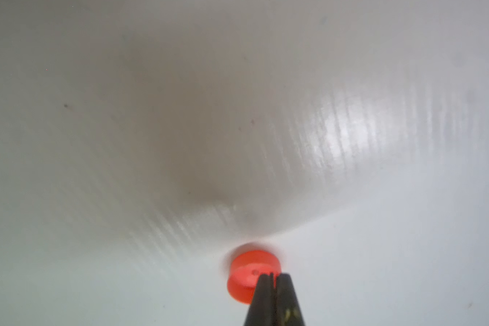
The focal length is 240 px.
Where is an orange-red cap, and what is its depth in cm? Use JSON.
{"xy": [252, 263], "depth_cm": 11.0}
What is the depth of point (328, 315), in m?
0.139
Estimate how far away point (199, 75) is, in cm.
8.0
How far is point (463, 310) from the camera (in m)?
0.147
